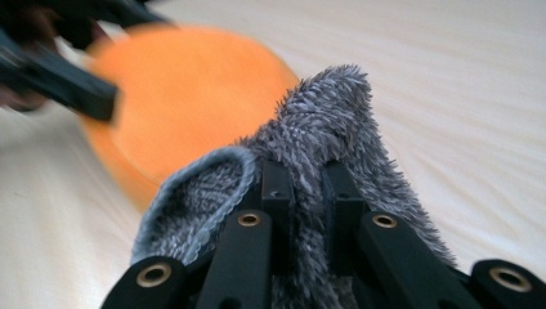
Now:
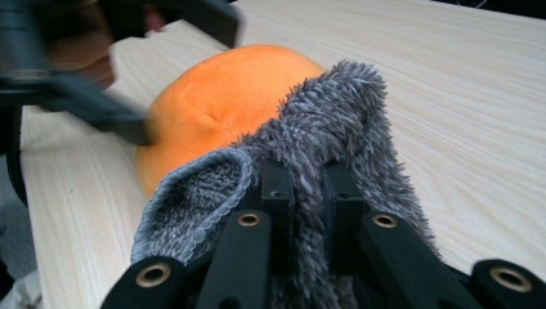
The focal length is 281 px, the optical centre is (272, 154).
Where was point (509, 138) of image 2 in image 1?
[466, 104]
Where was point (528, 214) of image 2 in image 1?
[482, 177]
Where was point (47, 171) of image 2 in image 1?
out of view
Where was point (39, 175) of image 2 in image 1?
out of view
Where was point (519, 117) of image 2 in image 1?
[476, 83]
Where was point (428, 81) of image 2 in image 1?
[389, 53]
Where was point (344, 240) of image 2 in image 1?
on the gripper
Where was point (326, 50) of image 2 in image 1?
[287, 28]
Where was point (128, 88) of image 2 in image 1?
hidden
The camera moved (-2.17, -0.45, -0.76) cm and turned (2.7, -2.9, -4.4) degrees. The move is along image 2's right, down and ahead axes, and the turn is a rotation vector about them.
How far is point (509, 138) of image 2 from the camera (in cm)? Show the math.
Same point in image 1: (466, 104)
Lens distortion: small
Without the rotation = (466, 104) rotated by (-2.7, 2.9, 4.4) degrees = (489, 132)
Parallax in x = 489 - 509 = -20 px
Pixels from centre = 489 - 272 = 217 px
Depth = (focal length * move right - pixels from centre * move ahead) / parallax = (281 * (-2.17) - 217 * (-0.76)) / (-20) = (-609.77 - (-164.92)) / (-20) = -444.85 / (-20) = 22.2 cm
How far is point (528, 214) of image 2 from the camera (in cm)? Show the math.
Same point in image 1: (482, 177)
Lens distortion: small
Without the rotation = (482, 177) rotated by (-2.7, 2.9, 4.4) degrees = (503, 209)
Parallax in x = 503 - 528 = -25 px
Pixels from centre = 503 - 272 = 231 px
Depth = (focal length * move right - pixels from centre * move ahead) / parallax = (281 * (-2.17) - 231 * (-0.76)) / (-25) = (-609.77 - (-175.56)) / (-25) = -434.21 / (-25) = 17.4 cm
